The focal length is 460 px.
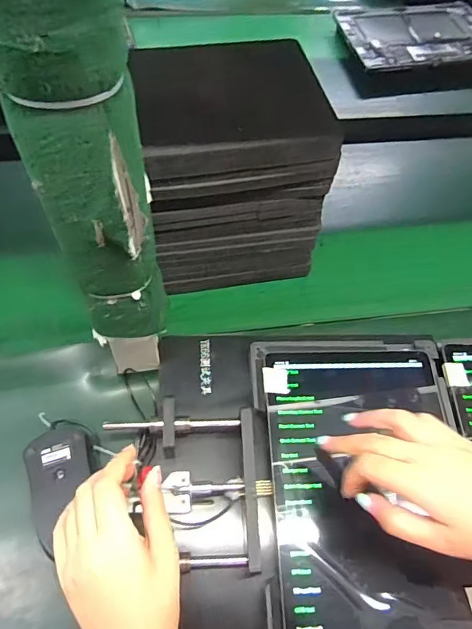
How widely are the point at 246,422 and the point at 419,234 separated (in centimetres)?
39.9

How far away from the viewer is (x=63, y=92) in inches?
7.87

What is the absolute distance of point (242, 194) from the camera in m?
0.434

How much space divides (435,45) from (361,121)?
0.608 feet

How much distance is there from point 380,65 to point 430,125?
0.125 metres

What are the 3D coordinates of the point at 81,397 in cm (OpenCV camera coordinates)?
(-14.9, 8.2, 43.6)

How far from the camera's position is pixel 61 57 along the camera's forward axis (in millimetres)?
187

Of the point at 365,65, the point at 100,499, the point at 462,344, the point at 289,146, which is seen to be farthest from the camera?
the point at 365,65

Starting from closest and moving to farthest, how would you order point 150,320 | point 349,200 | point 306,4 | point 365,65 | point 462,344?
point 150,320 < point 462,344 < point 349,200 < point 365,65 < point 306,4

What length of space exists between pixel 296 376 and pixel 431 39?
2.311 feet

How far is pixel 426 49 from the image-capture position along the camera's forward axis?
0.792 m

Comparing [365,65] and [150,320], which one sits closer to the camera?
[150,320]

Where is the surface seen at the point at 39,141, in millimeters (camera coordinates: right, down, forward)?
(-92, -80, 220)

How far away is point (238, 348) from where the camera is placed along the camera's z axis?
0.464 meters

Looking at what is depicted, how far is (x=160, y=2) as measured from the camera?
0.840 metres

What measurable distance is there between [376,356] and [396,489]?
0.185 meters

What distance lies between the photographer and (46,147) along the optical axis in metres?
0.223

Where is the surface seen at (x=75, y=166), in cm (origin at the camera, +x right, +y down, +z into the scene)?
(-7.9, -7.2, 23.2)

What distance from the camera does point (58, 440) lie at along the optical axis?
15.60 inches

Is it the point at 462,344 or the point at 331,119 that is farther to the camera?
the point at 462,344

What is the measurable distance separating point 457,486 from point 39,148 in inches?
11.92

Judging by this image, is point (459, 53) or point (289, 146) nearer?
point (289, 146)

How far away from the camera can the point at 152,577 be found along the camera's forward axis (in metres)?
0.272
